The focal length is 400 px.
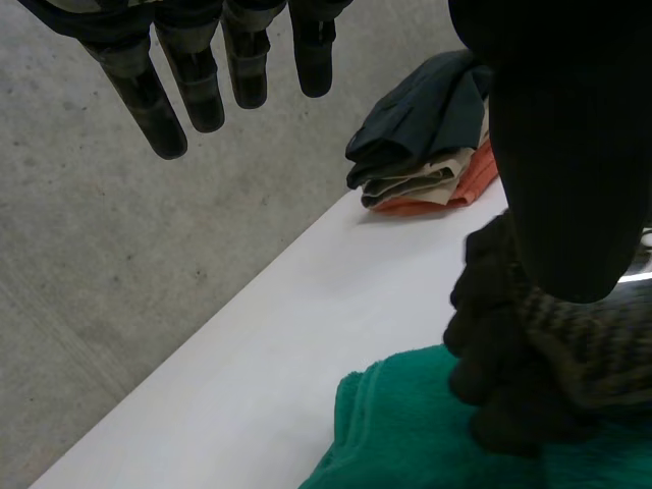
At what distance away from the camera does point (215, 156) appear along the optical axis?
2.477 ft

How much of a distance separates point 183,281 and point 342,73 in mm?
668

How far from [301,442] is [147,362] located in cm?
40.6

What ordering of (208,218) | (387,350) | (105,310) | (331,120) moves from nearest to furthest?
1. (387,350)
2. (105,310)
3. (208,218)
4. (331,120)

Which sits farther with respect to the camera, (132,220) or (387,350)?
(132,220)

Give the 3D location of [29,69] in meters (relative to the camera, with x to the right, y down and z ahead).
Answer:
(-0.427, -0.255, 0.568)

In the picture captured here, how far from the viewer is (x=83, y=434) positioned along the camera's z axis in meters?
0.567

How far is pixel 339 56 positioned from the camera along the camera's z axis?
3.339 ft

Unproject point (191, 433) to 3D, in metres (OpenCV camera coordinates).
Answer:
(-0.145, 0.198, 0.425)

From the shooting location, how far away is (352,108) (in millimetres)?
1035

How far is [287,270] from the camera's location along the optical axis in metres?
0.713

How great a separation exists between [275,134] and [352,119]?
265mm

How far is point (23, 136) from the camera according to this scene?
21.86 inches

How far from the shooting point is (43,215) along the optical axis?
1.842 ft

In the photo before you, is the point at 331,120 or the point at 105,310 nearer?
the point at 105,310

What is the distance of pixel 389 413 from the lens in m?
0.240

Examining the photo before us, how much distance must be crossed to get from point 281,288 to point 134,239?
249mm

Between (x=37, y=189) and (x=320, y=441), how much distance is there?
1.728 ft

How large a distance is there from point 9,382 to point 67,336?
0.269 feet

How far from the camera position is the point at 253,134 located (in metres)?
0.817

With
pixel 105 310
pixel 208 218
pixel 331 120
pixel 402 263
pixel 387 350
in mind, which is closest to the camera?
pixel 387 350

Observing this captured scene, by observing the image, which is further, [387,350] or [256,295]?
[256,295]

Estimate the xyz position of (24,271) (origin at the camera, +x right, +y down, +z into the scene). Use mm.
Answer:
(-413, 32, 541)
